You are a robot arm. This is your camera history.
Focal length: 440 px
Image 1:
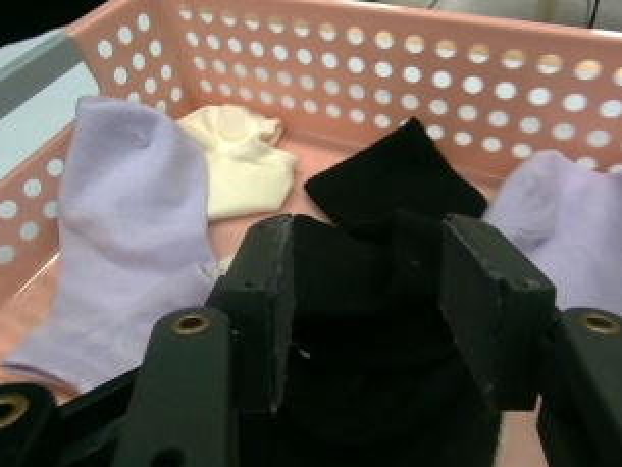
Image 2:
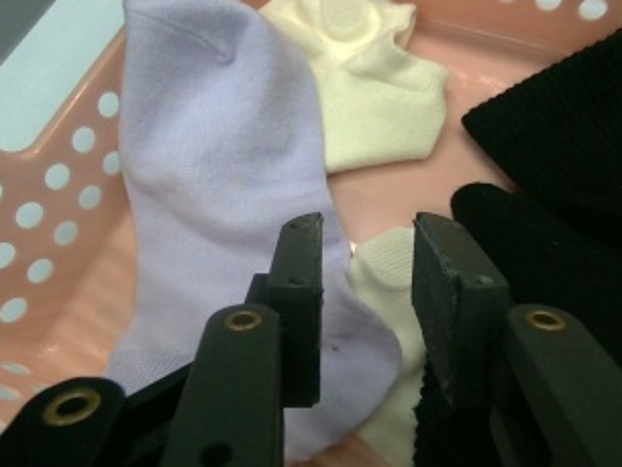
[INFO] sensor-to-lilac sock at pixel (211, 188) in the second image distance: 0.156m
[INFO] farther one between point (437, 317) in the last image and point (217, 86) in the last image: Point (217, 86) in the last image
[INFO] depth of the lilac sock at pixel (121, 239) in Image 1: 0.218m
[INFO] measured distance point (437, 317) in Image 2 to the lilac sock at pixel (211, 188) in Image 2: 0.098m
